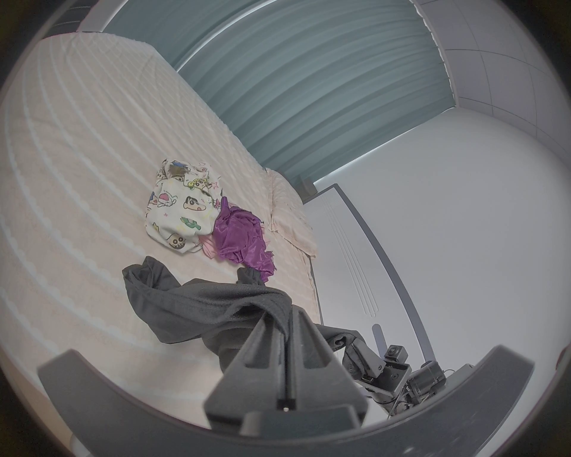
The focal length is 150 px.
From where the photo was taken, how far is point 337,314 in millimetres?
678

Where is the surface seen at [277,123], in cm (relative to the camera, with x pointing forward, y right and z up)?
(127.3, -6.4, 98.5)

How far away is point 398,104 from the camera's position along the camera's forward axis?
109.4cm

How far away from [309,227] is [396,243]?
56.7cm

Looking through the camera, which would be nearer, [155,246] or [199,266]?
[155,246]

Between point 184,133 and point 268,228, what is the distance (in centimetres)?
58.4

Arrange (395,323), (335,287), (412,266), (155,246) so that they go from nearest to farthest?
1. (155,246)
2. (395,323)
3. (412,266)
4. (335,287)

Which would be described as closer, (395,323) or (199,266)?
(199,266)

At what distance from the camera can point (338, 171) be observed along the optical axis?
1551 millimetres

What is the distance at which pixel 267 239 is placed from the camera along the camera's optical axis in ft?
2.133

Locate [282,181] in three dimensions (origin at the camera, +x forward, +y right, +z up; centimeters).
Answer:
(117.2, -1.1, 36.6)

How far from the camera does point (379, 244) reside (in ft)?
2.570

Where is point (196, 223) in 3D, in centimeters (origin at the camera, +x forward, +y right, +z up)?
(30.8, -19.0, 1.0)

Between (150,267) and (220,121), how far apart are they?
43.14 inches

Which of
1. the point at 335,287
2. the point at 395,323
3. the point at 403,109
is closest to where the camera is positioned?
the point at 395,323

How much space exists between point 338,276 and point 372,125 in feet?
5.047

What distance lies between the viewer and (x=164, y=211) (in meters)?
0.254

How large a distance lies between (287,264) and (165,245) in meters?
0.572

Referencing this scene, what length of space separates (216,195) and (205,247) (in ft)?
0.462

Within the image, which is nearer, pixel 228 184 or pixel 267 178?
pixel 228 184

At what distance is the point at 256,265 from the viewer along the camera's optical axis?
487mm

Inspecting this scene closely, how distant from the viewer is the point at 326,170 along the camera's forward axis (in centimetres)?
164.3

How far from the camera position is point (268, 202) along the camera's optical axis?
91.4 cm
